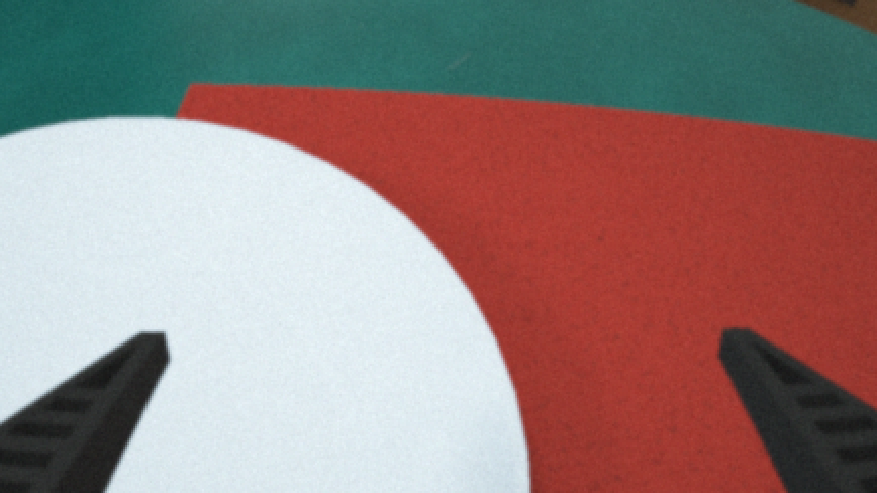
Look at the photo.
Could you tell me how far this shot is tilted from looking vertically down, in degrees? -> 42
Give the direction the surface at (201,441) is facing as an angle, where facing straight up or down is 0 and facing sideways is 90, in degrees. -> 0
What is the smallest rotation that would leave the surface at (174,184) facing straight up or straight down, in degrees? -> 25
